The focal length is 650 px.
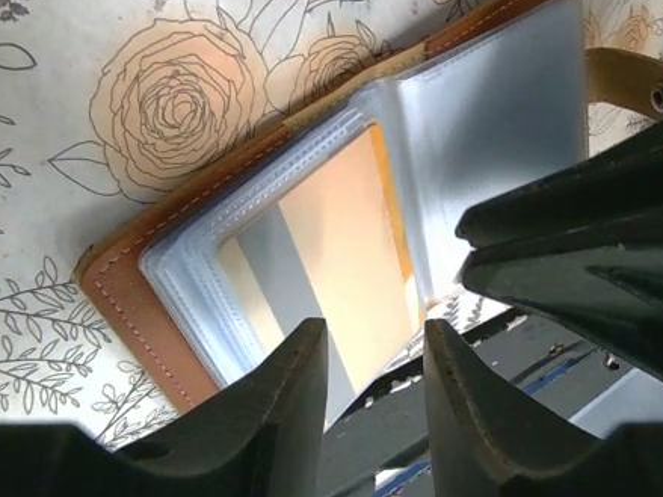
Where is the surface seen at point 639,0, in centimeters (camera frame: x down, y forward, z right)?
(-9.4, 23.5, 11.7)

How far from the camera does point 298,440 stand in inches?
3.67

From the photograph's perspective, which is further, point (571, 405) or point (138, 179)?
point (571, 405)

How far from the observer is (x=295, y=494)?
0.300 ft

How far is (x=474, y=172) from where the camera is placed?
0.19 meters

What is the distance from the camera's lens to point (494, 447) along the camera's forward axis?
0.07 meters

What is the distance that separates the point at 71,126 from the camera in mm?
128

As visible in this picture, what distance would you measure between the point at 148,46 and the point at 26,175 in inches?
1.33

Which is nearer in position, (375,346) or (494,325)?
(375,346)

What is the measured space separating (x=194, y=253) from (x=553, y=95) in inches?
4.75

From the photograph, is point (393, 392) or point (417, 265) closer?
point (417, 265)

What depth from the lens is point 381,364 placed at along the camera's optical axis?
0.21 meters

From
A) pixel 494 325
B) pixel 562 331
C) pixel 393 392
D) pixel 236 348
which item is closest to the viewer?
pixel 236 348

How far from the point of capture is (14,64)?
0.12 metres

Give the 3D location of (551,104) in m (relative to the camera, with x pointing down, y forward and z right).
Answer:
(-0.045, 0.197, 0.069)

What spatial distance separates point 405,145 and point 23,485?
0.15 m

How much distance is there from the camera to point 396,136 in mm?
171

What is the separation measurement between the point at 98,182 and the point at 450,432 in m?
0.09

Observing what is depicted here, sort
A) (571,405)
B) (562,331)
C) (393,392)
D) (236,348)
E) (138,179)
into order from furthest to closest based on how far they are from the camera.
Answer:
(571,405) → (562,331) → (393,392) → (236,348) → (138,179)

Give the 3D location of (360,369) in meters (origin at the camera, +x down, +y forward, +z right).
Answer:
(0.037, 0.202, 0.009)

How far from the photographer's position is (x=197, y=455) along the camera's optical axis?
0.07m

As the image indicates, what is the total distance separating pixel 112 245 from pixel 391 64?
8.2cm
